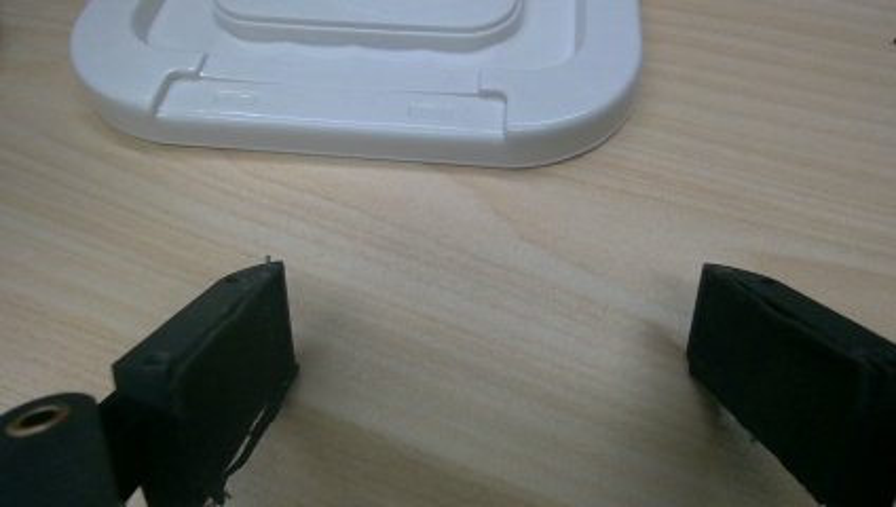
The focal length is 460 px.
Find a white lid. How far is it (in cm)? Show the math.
Location: (360, 96)
Endpoints: (85, 84), (635, 84)
Size in pixels = 635 − 85 = 550 px
Actual size ≈ 14.8 cm
Distance from the camera = focal length × actual size / size in pixels = 460 × 14.8 / 550 = 12.4 cm
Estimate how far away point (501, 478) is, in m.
0.089
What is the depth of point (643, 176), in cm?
12.3
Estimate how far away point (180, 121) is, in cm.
12.1
